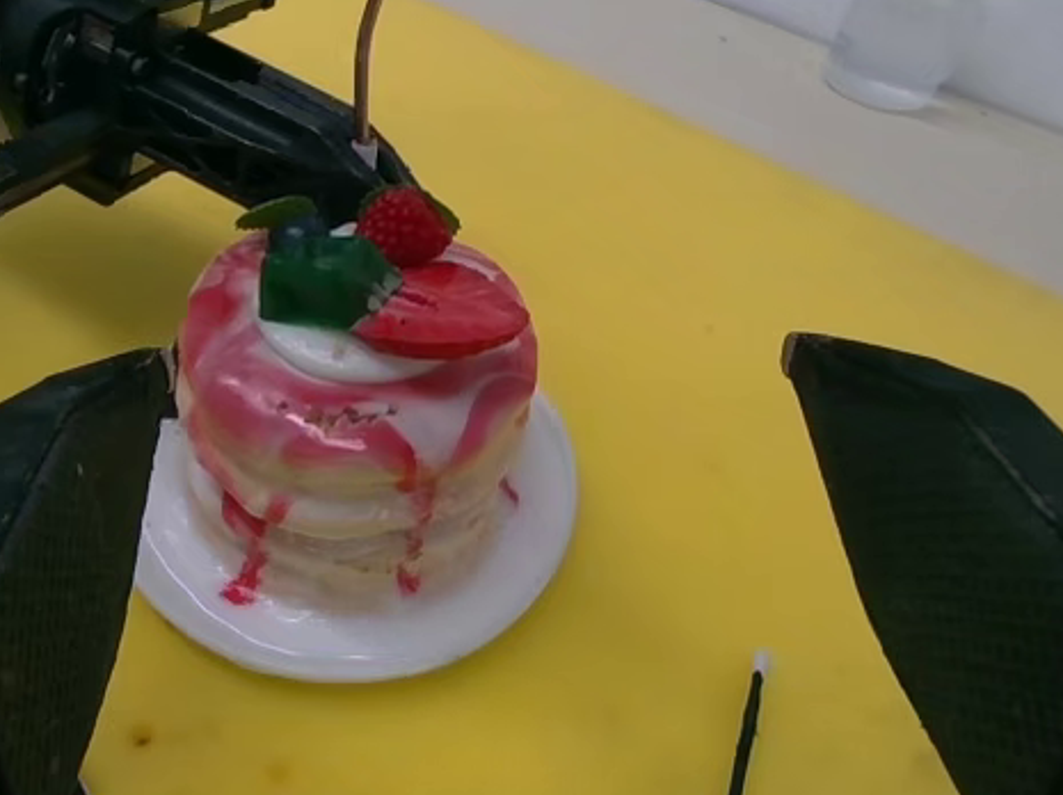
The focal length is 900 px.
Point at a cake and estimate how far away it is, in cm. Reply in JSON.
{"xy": [357, 366], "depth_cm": 17.8}
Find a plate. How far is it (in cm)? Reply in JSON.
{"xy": [273, 636], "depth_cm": 19.6}
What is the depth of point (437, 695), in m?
0.202
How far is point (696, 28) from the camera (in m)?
0.585
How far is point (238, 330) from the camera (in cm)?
18.5
